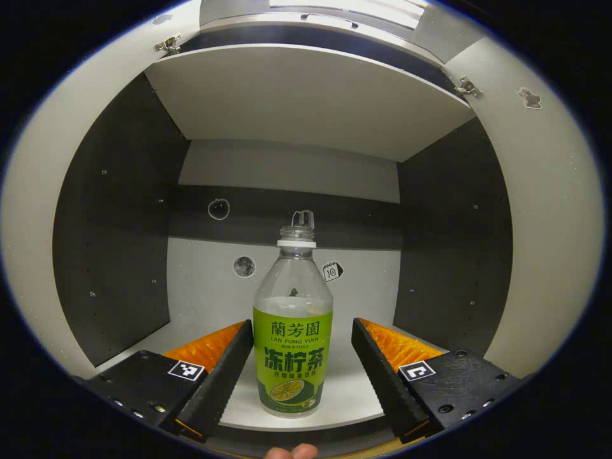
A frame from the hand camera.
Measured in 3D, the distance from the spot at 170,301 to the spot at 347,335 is 0.365m.
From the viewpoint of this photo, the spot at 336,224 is 0.383m away.
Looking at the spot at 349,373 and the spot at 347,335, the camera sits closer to the spot at 349,373.
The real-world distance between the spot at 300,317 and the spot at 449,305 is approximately 0.274m.
